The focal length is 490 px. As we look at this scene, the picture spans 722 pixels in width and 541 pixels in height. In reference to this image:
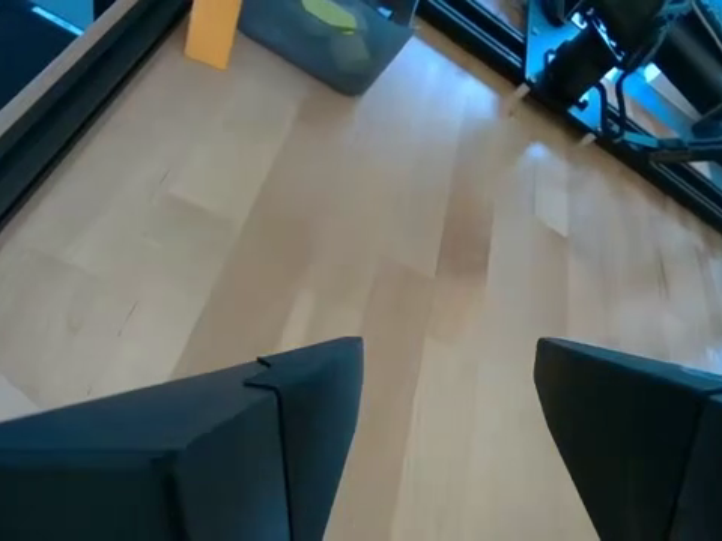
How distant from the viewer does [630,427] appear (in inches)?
2.86

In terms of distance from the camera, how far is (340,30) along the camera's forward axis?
0.375 metres

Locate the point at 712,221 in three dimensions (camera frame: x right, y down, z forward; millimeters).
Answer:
(528, -74, 681)

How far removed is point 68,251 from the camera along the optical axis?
0.862 ft

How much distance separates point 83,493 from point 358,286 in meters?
0.300

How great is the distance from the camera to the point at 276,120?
0.373 meters

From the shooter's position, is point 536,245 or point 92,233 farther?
point 536,245

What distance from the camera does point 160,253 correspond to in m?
0.285

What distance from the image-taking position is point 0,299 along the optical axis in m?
0.239

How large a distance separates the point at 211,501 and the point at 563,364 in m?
0.071

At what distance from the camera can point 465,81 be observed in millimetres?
529

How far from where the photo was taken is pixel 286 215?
1.106 ft

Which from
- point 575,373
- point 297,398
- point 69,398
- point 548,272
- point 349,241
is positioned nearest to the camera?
point 297,398

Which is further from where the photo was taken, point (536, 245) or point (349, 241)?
point (536, 245)

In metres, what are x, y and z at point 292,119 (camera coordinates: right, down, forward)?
(-0.051, -0.116, 0.381)

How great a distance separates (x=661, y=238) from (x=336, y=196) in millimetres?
464

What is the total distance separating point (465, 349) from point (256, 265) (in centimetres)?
16.2

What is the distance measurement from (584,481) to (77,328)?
24.1 centimetres

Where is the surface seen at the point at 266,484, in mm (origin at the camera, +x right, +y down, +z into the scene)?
(-11, 26, 60)

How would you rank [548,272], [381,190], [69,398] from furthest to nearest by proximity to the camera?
[548,272] > [381,190] > [69,398]

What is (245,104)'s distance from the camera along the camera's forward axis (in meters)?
0.366

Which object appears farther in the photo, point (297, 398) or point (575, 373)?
point (575, 373)
